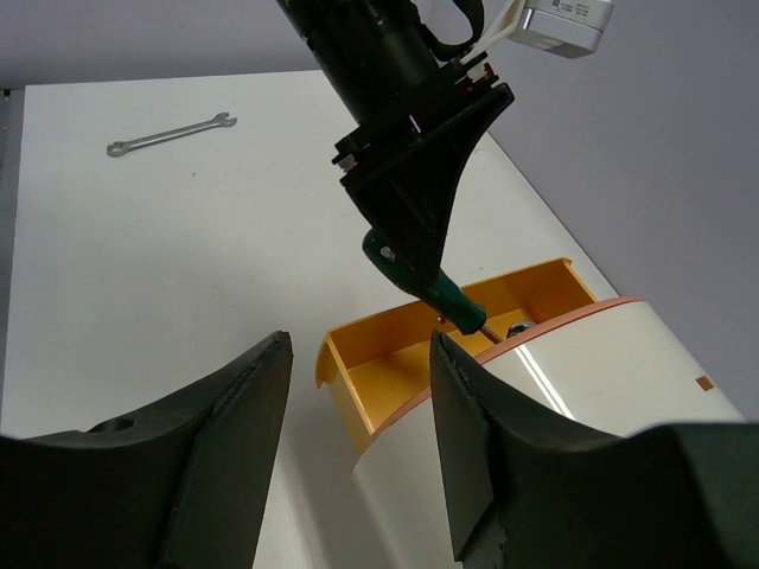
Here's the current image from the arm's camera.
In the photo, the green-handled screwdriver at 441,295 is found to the right of the gripper.
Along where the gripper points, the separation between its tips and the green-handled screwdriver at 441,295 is 10.6 cm.
